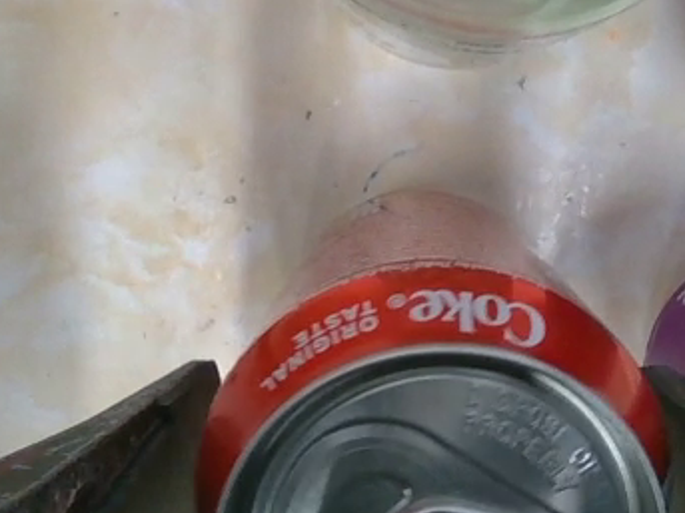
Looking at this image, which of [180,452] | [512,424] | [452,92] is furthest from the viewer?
[452,92]

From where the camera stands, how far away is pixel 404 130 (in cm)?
19.4

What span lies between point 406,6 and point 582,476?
0.059 metres

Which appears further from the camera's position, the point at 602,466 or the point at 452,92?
the point at 452,92

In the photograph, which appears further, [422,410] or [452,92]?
[452,92]

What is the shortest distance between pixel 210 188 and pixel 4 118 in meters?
0.051

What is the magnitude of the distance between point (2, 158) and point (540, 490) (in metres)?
0.162

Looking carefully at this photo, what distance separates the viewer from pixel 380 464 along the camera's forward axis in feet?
0.302

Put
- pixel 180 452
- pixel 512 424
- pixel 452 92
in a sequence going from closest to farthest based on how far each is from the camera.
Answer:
pixel 512 424 < pixel 180 452 < pixel 452 92

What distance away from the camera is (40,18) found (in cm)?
19.6

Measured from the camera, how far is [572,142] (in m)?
0.191

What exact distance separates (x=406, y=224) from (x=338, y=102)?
56mm

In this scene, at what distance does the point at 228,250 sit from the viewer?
0.202 m

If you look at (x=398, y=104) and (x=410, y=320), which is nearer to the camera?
(x=410, y=320)

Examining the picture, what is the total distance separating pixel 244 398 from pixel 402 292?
0.023 metres

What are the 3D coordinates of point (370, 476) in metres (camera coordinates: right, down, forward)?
(0.003, 0.026, 0.092)

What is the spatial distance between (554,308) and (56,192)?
145 mm

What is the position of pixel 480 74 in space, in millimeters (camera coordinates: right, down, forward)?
(34, -44, 190)

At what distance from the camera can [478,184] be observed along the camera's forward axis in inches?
7.65

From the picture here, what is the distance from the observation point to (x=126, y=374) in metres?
0.211

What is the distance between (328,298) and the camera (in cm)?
10.1

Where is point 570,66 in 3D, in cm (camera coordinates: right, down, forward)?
(5.6, -4.7, 18.8)

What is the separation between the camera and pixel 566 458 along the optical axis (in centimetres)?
9.1
